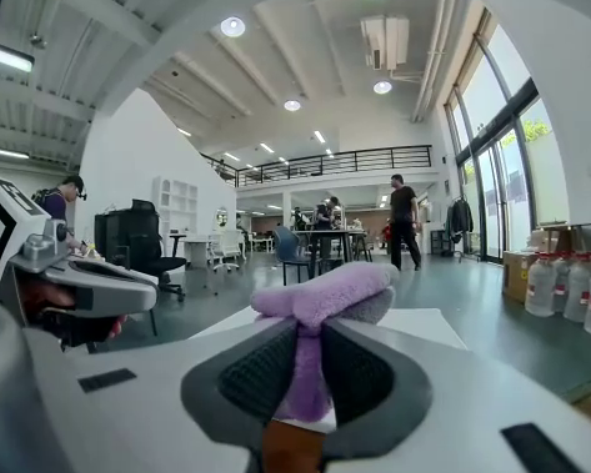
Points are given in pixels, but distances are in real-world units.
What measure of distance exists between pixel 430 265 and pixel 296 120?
6.571 meters

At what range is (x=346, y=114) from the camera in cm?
585.6

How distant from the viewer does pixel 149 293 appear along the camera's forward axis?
14.3cm

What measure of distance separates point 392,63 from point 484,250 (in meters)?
5.024

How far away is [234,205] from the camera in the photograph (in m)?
5.873

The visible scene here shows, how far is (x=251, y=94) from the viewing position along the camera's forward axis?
6098 millimetres

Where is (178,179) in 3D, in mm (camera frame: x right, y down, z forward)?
(-2633, -1243, 3772)

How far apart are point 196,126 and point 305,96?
5073 millimetres

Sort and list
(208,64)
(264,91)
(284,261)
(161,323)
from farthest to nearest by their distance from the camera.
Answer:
(264,91) > (208,64) > (284,261) > (161,323)

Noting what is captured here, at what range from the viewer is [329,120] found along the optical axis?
6.100 meters

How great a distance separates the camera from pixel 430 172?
478.2 cm

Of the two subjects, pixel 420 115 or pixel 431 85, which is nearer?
pixel 431 85

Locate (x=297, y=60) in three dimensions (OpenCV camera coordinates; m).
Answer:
(-0.044, -5.300, 4.373)

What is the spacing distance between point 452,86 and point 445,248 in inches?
173.97

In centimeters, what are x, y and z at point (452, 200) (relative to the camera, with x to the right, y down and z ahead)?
(403.3, -90.5, 383.8)

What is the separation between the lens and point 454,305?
1.429 metres

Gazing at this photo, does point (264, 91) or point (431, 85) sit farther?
point (264, 91)

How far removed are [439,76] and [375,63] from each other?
174.4cm

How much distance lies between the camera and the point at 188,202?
158.09 inches

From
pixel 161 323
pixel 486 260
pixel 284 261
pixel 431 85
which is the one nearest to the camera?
pixel 161 323

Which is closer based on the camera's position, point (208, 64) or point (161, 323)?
point (161, 323)

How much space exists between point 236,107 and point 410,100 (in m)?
6.559

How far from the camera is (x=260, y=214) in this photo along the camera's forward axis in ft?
21.526
